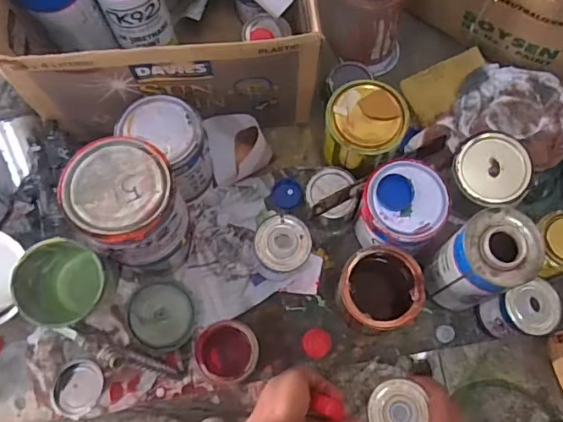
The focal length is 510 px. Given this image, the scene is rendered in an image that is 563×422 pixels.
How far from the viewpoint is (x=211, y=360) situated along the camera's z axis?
664mm

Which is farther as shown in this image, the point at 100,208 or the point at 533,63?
the point at 533,63

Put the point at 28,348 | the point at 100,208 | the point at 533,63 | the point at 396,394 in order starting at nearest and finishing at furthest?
the point at 100,208 → the point at 396,394 → the point at 28,348 → the point at 533,63

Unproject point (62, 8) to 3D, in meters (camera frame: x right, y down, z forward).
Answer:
(-0.277, -0.257, 0.656)

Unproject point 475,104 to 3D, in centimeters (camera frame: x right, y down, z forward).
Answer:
(29.0, -15.9, 74.2)

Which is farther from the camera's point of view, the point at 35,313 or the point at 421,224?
the point at 421,224

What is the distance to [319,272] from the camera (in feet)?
2.353

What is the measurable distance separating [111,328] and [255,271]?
196mm

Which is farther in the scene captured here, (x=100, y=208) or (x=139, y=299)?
(x=139, y=299)

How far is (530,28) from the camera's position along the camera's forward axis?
2.281 feet

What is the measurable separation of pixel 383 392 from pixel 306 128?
0.403 m

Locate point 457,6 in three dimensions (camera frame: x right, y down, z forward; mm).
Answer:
(270, -313, 753)

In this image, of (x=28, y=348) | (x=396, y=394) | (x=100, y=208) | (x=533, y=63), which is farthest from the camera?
(x=533, y=63)

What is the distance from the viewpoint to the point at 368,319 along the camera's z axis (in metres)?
0.594

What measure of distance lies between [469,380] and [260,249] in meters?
0.930

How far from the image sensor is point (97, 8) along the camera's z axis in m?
0.695

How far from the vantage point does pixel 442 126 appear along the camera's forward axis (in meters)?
0.768

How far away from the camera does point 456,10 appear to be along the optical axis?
29.98 inches

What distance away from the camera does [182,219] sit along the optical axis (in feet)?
1.909

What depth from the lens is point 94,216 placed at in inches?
18.96

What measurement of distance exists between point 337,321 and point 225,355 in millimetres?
153

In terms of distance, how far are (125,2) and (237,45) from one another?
0.600 feet

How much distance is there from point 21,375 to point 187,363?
0.664 feet
